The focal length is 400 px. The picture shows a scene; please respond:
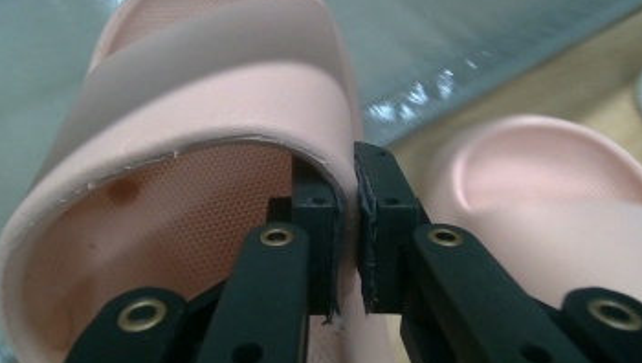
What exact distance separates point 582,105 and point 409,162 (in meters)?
0.113

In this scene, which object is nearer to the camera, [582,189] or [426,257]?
[426,257]

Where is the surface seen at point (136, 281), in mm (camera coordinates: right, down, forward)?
(-59, 32, 125)

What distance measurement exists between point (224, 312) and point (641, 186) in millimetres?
186

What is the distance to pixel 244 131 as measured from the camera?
0.084 metres

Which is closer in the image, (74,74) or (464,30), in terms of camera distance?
(74,74)

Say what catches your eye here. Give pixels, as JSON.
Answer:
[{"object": "matching pink slide", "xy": [549, 193]}]

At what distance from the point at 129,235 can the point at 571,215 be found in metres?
0.147

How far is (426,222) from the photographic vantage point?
85mm

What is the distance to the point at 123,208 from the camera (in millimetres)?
133

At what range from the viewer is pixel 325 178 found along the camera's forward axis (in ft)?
0.295

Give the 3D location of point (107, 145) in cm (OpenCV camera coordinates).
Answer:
(-4.6, -0.8, 8.3)

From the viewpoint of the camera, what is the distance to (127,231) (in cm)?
13.0

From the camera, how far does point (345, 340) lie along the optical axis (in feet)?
0.388

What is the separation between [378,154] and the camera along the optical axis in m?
0.103

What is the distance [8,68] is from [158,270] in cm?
18.9

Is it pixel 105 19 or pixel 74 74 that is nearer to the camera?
pixel 74 74

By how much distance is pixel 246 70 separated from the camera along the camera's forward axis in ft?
0.328
